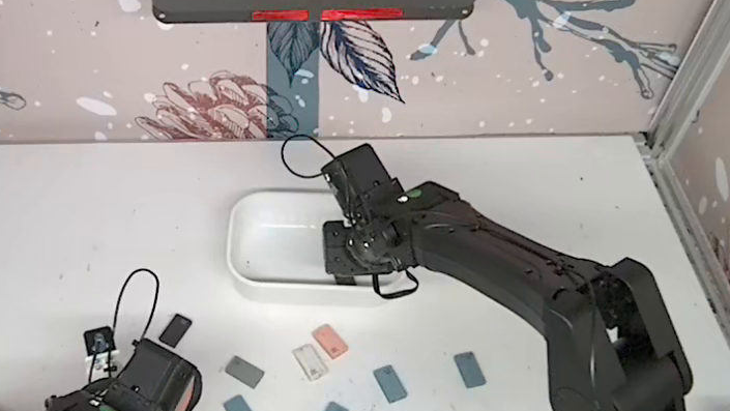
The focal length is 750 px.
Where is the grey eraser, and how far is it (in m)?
(244, 372), 0.969 m
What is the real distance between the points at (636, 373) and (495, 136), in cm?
73.7
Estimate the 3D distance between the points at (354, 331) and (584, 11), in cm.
59.7
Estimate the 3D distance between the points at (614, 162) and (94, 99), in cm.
84.8
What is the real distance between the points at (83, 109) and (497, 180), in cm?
67.6
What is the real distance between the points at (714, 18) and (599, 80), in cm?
18.8
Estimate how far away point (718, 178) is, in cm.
113.0
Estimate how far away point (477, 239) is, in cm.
67.0
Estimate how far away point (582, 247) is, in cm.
110.6
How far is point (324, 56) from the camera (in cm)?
118.1
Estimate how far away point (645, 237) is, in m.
1.110
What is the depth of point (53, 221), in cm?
114.8
